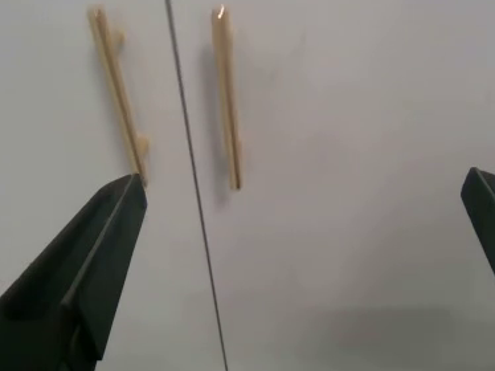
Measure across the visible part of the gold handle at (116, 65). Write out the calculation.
Physical span ≈ 12.6 cm
Edge pixels: (99, 6), (144, 160)
Span in the image = sqrt((144 - 99)^2 + (160 - 6)^2) = 160 px
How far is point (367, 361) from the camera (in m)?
0.62
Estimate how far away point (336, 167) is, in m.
0.37
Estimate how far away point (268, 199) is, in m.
0.40
